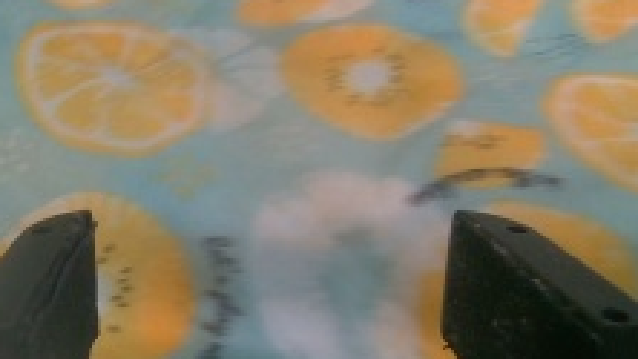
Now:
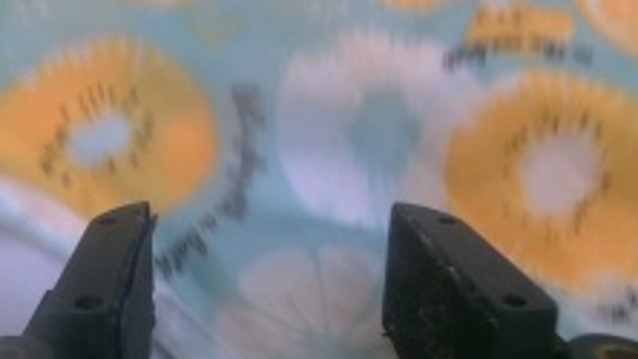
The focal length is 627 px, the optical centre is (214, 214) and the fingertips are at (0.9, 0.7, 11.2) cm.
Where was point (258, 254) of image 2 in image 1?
out of view
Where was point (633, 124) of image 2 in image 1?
[603, 252]
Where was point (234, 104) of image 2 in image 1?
[208, 256]
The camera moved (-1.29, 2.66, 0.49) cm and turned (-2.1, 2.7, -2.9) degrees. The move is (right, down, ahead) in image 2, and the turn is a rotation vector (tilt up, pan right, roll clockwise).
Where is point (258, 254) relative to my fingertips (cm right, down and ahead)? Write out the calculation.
Match in image 1: out of view, so can't triangulate
Depth by eye: about 12.6 cm
Right of the camera = (x - centre x) * depth / focal length = (258 - 214) * 12.6 / 627 = 0.9 cm
Down from the camera = (y - centre y) * depth / focal length = (254 - 214) * 12.6 / 627 = 0.8 cm
Offset = (right, down, depth) - fingertips = (0.9, 0.8, 12.6) - (0.9, 0.7, 11.2) = (0.0, 0.1, 1.4) cm
If I closed now, would that point be between the fingertips? maybe
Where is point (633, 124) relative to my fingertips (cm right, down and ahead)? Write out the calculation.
Match in image 1: (603, 252)
Lens distortion: small
Corrected for the turn = (603, 252) rotated by (2.1, -2.7, 2.9) degrees = (561, 247)
Parallax in y = 247 - 124 = 123 px
Pixels from centre = 247 - 214 = 33 px
Depth = (focal length * move down - pixels from centre * move ahead) / parallax = (627 * 2.66 - 33 * 0.49) / 123 = (1667.82 - 16.17) / 123 = 1651.65 / 123 = 13.4 cm
Right of the camera = (x - centre x) * depth / focal length = (633 - 214) * 13.4 / 627 = 9.0 cm
Down from the camera = (y - centre y) * depth / focal length = (124 - 214) * 13.4 / 627 = -1.9 cm
Offset = (right, down, depth) - fingertips = (9.0, -1.9, 13.4) - (0.9, 0.7, 11.2) = (8.1, -2.6, 2.2) cm
If I closed now, would that point be between the fingertips? no
